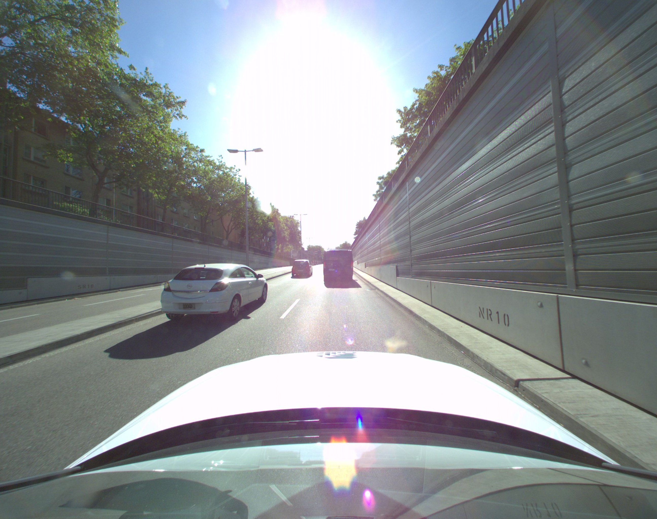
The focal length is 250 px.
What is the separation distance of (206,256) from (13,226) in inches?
635

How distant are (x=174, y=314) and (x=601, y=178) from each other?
6.84m

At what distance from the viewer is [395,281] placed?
36.8 feet

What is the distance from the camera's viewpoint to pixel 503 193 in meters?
3.92

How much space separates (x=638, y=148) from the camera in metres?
2.17

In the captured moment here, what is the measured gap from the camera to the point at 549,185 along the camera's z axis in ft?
10.1

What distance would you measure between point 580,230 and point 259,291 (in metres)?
7.84

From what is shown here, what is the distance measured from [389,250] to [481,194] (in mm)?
7861

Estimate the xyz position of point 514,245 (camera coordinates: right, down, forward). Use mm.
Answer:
(2758, -190, 3731)

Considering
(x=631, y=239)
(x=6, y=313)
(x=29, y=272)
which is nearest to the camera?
(x=631, y=239)

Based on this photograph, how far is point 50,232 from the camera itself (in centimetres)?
1220

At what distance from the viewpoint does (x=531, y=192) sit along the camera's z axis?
336 centimetres

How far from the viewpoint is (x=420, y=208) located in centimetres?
776

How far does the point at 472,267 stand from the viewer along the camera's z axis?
487 centimetres

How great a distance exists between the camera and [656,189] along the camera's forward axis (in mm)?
2066

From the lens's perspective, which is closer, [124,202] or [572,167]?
[572,167]

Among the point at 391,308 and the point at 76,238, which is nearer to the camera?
the point at 391,308

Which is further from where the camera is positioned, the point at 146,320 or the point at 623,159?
the point at 146,320

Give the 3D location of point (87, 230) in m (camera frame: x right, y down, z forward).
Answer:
(-14.02, -1.55, 14.02)

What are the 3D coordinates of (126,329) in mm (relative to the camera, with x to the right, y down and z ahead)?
(-4617, 1568, 5480)

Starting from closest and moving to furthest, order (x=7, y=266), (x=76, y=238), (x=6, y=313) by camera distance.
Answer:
(x=6, y=313) → (x=7, y=266) → (x=76, y=238)

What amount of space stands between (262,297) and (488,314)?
6.83m

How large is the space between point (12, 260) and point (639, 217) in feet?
61.5
